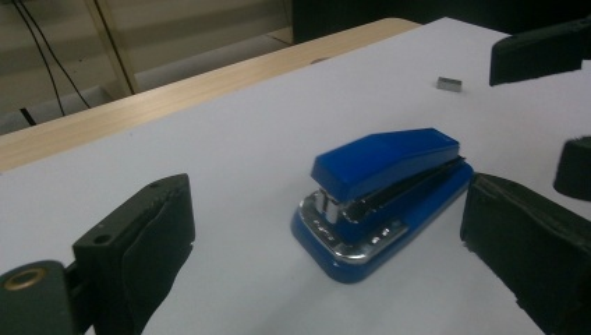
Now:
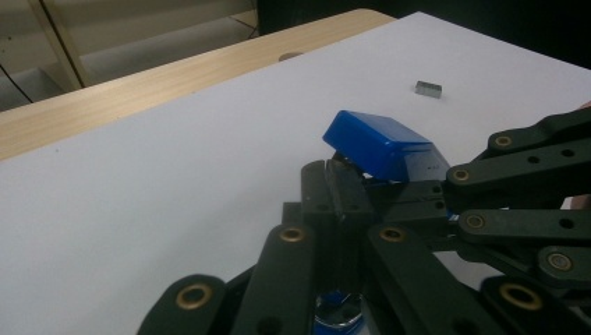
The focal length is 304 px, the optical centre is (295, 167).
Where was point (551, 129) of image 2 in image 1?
moved
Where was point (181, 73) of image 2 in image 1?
[225, 78]
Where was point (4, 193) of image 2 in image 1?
[92, 166]
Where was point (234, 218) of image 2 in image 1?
[268, 188]
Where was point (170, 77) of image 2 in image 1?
[215, 81]
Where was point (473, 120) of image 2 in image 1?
[491, 111]
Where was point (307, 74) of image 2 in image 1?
[334, 75]
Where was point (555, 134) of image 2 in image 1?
moved
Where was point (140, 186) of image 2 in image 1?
[192, 162]
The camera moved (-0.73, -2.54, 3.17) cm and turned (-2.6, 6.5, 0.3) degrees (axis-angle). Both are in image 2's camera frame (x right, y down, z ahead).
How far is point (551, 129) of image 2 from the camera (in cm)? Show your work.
Same point in image 1: it moved, so can't triangulate
Depth: about 10.9 cm
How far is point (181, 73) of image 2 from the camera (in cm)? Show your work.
Same point in image 1: (225, 78)
Lens distortion: small
Corrected for the turn = (225, 78) rotated by (2.6, -6.5, -0.3) degrees = (186, 60)
Shift in y = 60 - 73 = -13 px
Pixels from centre = 60 - 167 = -107 px
Depth = (focal length * move down - pixels from centre * move ahead) / shift = (304 * (-2.54) - (-107) * 3.17) / (-13) = (-772.16 - (-339.19)) / (-13) = -432.97 / (-13) = 33.3 cm
